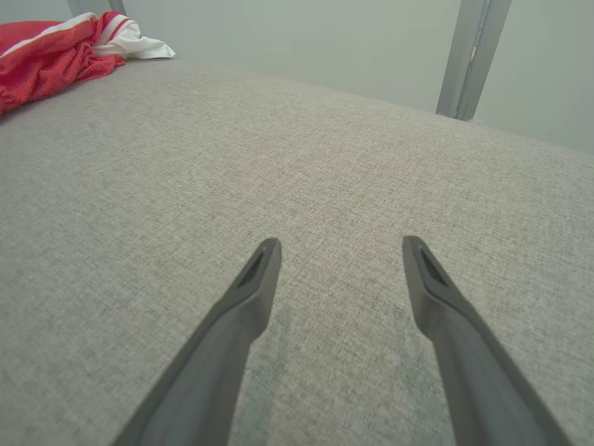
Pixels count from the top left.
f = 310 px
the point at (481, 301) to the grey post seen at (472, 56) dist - 538 millimetres
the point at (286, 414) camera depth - 100 millimetres
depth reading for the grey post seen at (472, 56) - 490 millimetres
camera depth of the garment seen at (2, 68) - 293 millimetres
